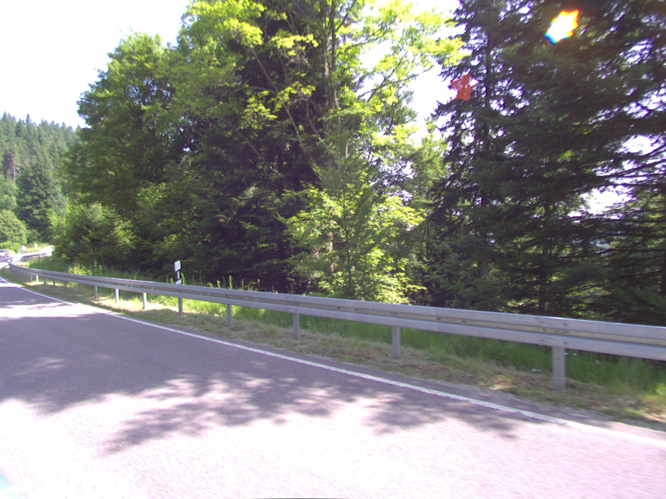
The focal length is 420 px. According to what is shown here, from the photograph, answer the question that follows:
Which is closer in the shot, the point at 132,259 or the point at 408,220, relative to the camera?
the point at 408,220

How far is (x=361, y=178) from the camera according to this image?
10.9m

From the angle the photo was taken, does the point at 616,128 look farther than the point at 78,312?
No

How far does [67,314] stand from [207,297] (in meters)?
4.42

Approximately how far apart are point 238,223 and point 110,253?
27630mm

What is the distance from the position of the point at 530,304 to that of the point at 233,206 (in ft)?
34.1

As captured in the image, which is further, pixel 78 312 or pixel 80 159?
pixel 80 159

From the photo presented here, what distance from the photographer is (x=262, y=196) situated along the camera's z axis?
15.6m

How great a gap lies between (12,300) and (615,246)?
17794 mm

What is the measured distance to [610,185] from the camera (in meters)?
8.32

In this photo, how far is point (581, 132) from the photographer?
25.4 ft

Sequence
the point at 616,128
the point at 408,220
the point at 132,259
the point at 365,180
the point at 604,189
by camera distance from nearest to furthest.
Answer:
the point at 616,128, the point at 604,189, the point at 365,180, the point at 408,220, the point at 132,259

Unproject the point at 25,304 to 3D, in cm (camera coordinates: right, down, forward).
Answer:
(-964, 168, 1234)

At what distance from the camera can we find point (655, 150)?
872 cm

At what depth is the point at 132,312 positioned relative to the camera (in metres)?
10.6

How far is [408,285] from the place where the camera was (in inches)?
639

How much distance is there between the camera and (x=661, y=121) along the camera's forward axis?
266 inches

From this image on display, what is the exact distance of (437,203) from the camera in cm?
3168

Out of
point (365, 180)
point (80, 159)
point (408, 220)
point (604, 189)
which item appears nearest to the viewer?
point (604, 189)

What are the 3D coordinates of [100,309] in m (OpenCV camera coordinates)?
(-6.72, 1.68, 11.55)

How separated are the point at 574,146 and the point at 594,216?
2.65 metres

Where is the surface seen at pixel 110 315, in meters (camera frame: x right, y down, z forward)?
(-5.66, 1.64, 10.20)

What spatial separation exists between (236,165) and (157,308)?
21.1 feet
